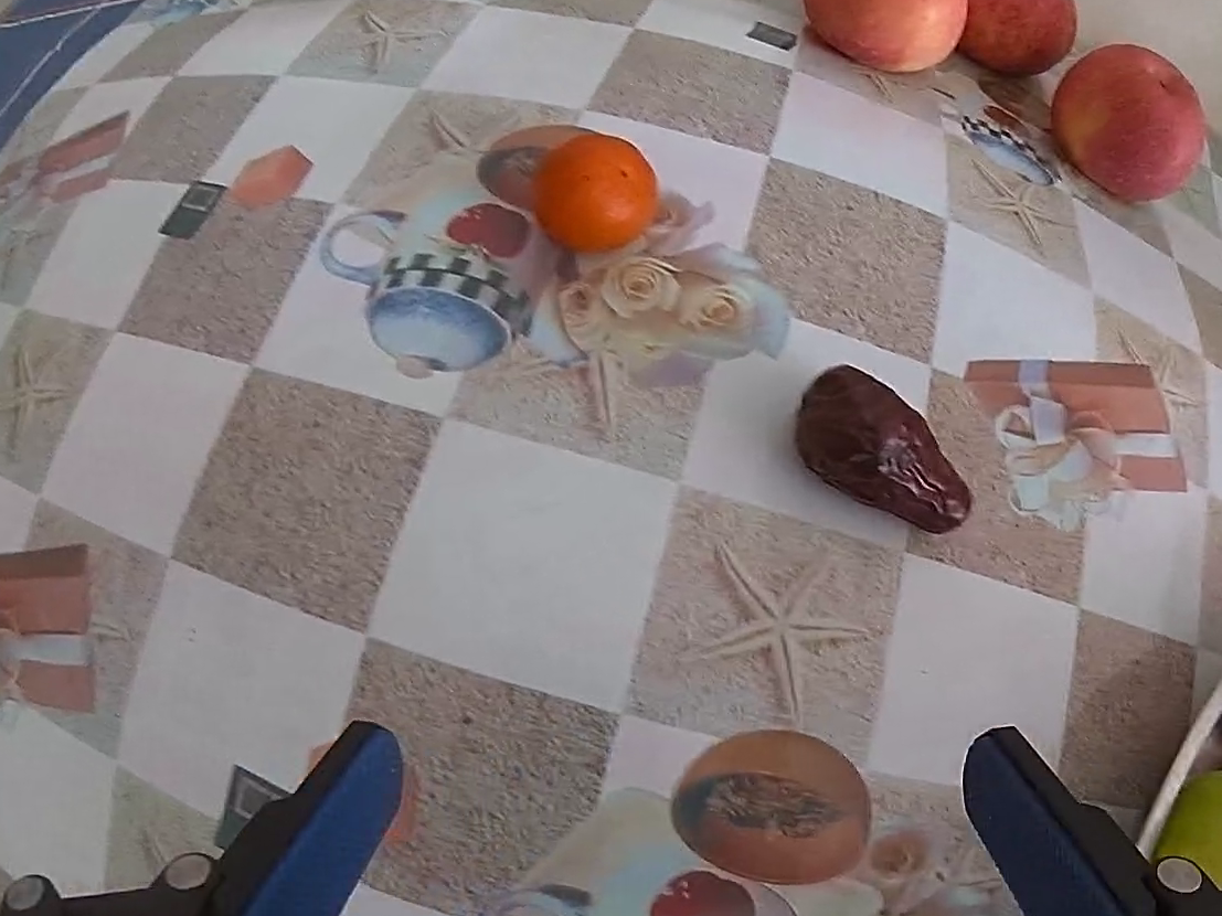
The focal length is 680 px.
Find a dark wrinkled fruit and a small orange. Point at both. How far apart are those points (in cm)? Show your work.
Dark wrinkled fruit: at (864, 441), depth: about 15.9 cm
Small orange: at (595, 187), depth: about 16.7 cm
Gap in the image plane: about 9.9 cm
Depth gap = 16.7 - 15.9 = 0.8 cm
Total distance = sqrt(gap in the image plane^2 + depth gap^2) = sqrt(9.9^2 + 0.8^2) = 9.9 cm
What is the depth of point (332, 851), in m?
0.077
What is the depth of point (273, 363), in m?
0.170
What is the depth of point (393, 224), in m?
0.186
